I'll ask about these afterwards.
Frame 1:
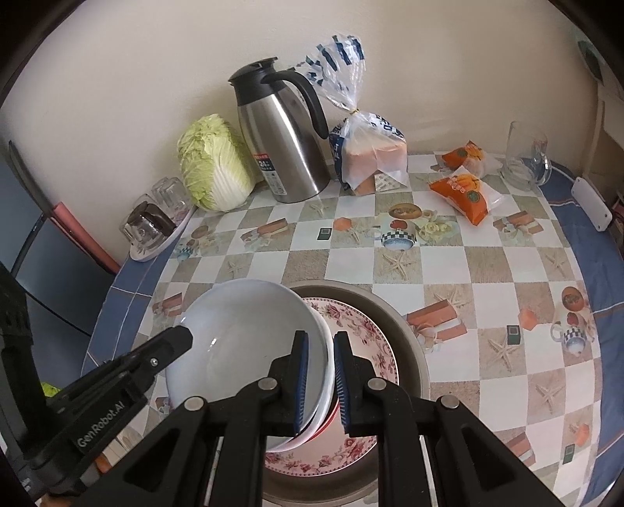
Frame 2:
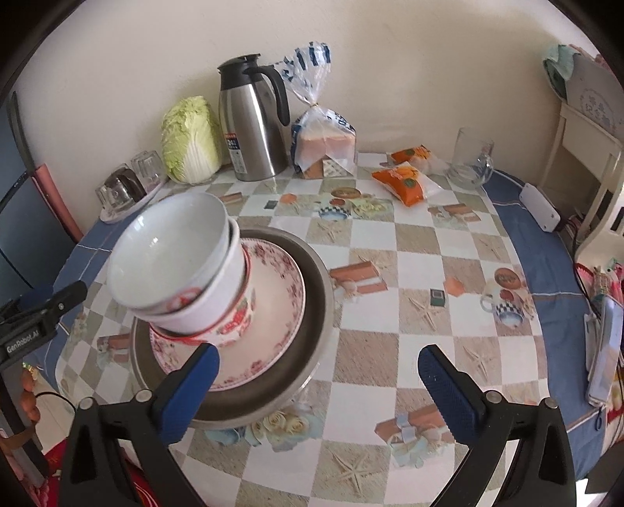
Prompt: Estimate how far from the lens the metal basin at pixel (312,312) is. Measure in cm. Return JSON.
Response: {"result_cm": 21.4}

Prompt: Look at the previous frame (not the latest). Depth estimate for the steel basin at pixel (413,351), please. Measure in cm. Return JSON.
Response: {"result_cm": 18.9}

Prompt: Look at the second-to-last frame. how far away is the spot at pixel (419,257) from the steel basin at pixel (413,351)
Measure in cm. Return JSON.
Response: {"result_cm": 16.2}

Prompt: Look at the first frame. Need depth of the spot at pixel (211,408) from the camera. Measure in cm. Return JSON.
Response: {"result_cm": 6.9}

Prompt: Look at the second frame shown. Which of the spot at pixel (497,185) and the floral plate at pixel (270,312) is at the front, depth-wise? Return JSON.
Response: {"result": "floral plate at pixel (270,312)"}

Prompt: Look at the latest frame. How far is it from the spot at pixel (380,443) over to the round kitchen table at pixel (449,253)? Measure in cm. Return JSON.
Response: {"result_cm": 26.8}

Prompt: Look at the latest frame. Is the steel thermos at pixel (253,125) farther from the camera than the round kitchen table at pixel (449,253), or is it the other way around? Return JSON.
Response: {"result": "steel thermos"}

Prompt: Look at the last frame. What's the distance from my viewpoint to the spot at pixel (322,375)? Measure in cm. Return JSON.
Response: {"result_cm": 23.3}

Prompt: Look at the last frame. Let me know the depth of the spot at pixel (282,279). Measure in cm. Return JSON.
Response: {"result_cm": 26.0}

